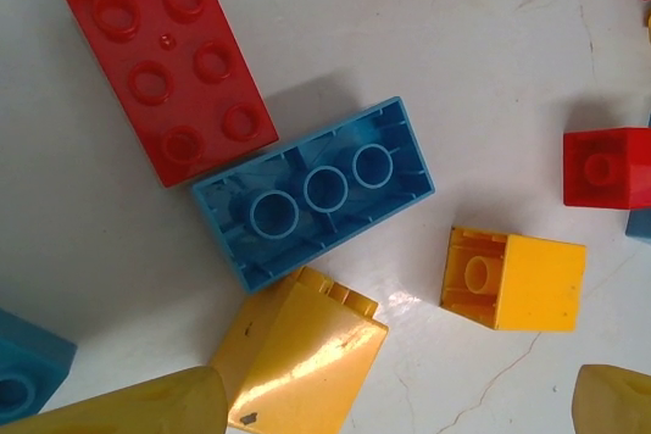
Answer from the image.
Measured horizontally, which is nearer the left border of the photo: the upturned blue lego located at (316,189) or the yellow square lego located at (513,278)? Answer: The upturned blue lego.
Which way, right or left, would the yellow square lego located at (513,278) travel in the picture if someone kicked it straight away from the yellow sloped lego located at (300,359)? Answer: Right.
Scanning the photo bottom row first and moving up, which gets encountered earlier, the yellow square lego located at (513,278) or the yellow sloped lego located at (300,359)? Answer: The yellow sloped lego.
